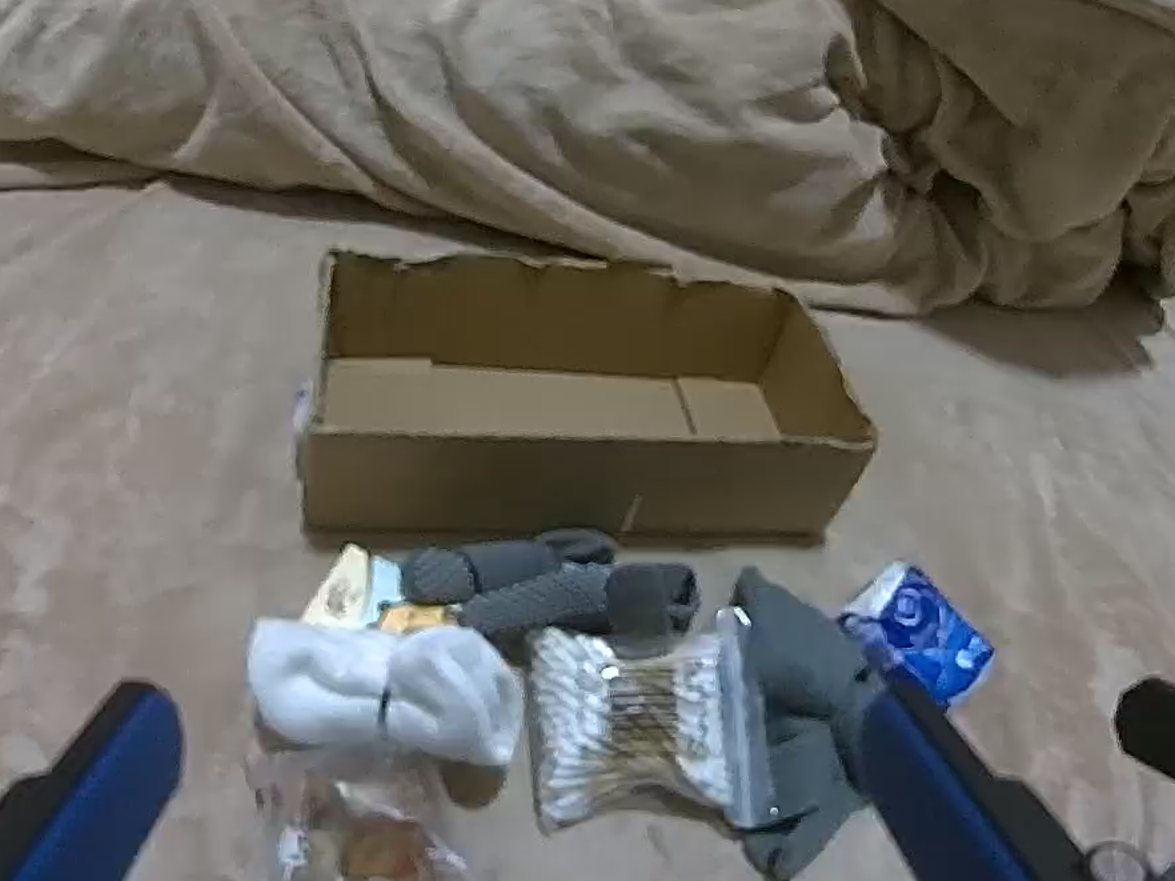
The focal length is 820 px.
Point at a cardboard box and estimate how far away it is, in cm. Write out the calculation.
Location: (488, 393)
Opposite edges: (313, 394), (855, 399)
Apparent size = √((855 - 313)² + (399 - 394)²) = 542 px
Physical size ≈ 27.0 cm
Distance = focal length · physical size / apparent size = 820 · 27.0 / 542 = 40.8 cm
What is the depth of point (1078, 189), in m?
0.482
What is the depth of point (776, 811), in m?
0.280
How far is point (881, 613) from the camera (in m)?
0.349
